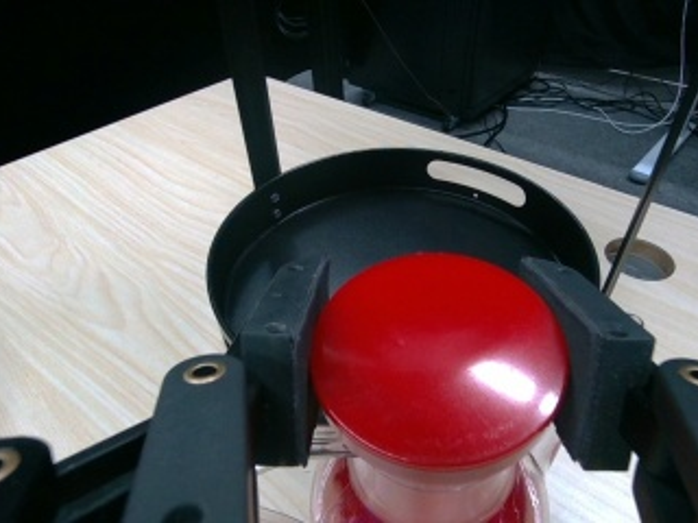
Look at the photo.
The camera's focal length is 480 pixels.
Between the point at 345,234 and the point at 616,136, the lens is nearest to the point at 345,234.
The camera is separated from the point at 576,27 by 1.94 metres.
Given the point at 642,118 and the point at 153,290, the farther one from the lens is the point at 642,118.
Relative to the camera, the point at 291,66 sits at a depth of 1.75 metres.
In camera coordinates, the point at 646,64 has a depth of 1.86 metres.
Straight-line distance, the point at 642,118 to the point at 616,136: 0.21 metres.
